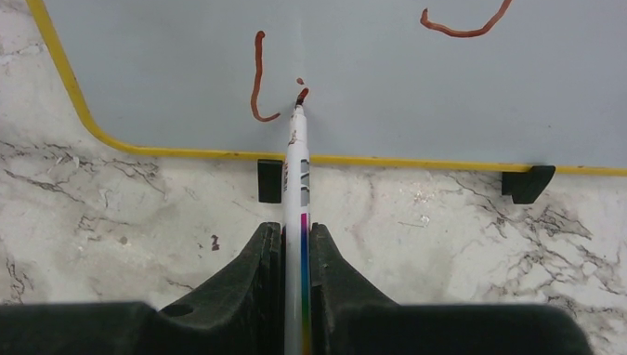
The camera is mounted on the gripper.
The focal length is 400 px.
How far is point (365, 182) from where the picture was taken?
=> From where the picture was taken, point (365, 182) is about 254 millimetres away.
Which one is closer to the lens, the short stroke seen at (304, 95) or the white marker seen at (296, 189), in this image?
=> Of the short stroke seen at (304, 95) and the white marker seen at (296, 189), the shallower in depth is the white marker.
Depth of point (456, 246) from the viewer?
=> The camera depth at point (456, 246) is 259 millimetres.
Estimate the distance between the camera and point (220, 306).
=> Seen from the camera, point (220, 306) lies at a depth of 76 millimetres.
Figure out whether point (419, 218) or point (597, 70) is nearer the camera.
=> Checking point (597, 70) against point (419, 218), the one with less depth is point (597, 70).
